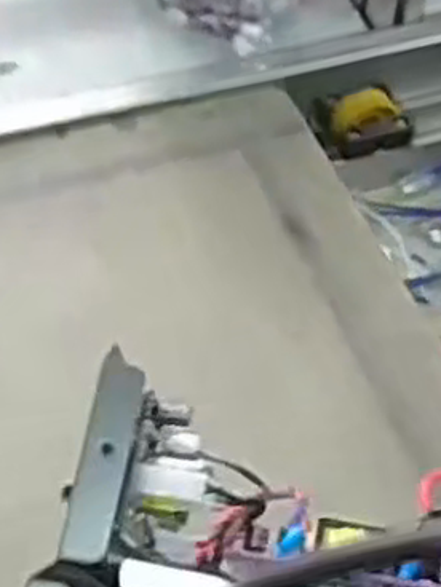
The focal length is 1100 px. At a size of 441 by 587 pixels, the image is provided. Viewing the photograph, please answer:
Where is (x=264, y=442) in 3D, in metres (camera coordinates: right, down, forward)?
(0.023, 0.076, 0.569)

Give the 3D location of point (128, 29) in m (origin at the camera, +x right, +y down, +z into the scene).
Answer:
(-0.065, -0.187, 0.771)

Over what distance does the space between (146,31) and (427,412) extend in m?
0.350

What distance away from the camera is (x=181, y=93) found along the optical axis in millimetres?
727

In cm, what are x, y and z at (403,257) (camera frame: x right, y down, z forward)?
(12.1, -2.4, 72.3)

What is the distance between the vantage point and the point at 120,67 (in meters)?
0.730

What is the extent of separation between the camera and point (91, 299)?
2.041 feet

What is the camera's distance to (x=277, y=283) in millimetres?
636

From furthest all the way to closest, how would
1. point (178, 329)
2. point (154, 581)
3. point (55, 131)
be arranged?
1. point (55, 131)
2. point (178, 329)
3. point (154, 581)

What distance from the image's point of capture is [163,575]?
13.16 inches

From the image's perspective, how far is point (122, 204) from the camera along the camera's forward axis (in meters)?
0.664

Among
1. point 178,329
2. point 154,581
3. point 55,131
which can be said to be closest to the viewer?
point 154,581

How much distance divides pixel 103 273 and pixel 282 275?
0.338 ft

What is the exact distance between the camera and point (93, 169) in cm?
68.2

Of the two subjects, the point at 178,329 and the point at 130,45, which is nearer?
the point at 178,329

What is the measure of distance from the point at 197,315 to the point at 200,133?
14.2 centimetres

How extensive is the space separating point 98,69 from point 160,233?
14.3 cm

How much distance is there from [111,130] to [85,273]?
0.123m

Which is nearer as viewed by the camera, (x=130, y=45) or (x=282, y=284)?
(x=282, y=284)

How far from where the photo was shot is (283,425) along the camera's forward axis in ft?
1.894

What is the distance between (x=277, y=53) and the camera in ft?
2.440

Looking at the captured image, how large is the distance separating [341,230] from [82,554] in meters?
0.359
